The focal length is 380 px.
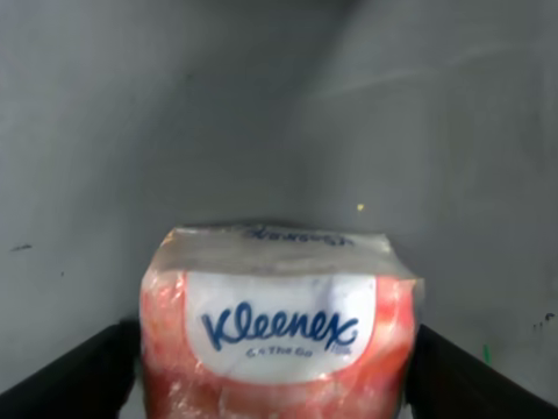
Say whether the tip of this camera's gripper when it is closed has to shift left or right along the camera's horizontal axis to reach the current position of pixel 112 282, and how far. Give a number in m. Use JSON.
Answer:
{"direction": "left", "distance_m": 0.036}

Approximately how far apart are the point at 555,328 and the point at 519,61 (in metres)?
0.075

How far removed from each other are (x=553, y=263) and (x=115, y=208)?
0.367 ft

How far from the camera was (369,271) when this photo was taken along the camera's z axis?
0.245 feet

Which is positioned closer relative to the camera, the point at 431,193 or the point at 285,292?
the point at 285,292

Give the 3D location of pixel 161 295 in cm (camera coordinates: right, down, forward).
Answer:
(-2.2, 1.6, 6.9)

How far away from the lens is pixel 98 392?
7.8 centimetres

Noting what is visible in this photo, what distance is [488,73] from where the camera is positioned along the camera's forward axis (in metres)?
0.085

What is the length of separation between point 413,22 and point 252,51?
1.35 inches

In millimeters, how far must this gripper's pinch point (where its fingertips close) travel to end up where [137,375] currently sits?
35

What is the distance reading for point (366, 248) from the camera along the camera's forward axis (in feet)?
0.288

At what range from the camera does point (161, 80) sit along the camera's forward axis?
76mm

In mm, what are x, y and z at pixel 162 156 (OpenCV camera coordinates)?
(-25, -11, 81)

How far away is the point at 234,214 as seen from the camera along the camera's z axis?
0.287ft

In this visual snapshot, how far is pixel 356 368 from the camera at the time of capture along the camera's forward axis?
72mm

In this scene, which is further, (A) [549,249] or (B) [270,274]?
(A) [549,249]

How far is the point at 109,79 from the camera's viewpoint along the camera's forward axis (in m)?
0.075

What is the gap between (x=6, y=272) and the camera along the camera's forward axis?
0.276ft

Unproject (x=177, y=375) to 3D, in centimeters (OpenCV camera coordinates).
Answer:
(-1.9, 3.1, 7.1)

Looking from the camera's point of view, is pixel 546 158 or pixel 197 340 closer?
pixel 197 340

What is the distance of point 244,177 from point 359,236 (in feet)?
0.103

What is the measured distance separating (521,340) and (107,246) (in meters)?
0.115

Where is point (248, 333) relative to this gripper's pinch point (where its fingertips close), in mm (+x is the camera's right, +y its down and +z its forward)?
(-2, -11, -27)
